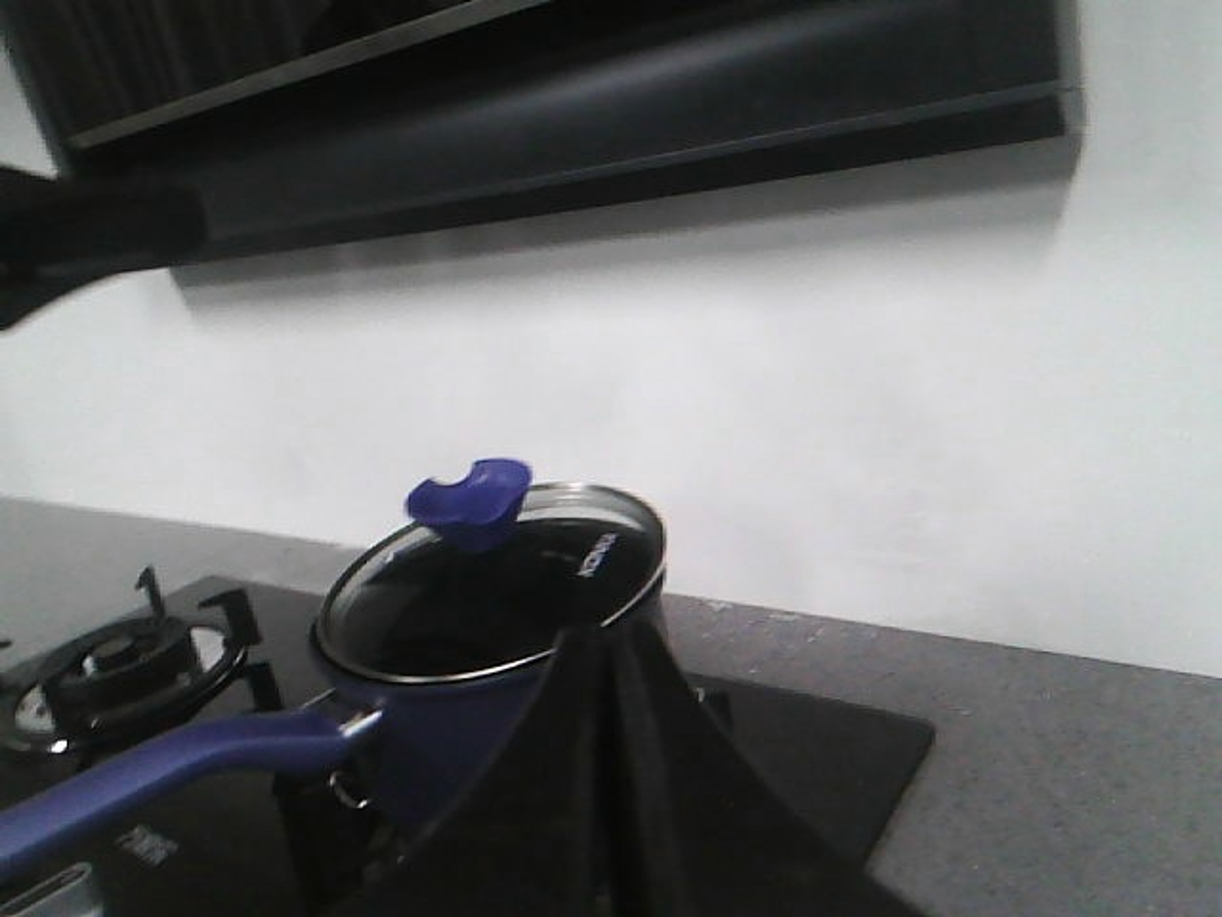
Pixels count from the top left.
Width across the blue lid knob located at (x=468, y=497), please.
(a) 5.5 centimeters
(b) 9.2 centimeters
a
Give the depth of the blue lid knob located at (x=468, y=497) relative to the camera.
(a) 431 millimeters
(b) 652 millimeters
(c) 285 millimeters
a
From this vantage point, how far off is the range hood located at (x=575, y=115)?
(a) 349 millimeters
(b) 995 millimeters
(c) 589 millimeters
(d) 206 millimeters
c
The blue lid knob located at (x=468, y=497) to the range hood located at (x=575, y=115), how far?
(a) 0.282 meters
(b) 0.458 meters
a
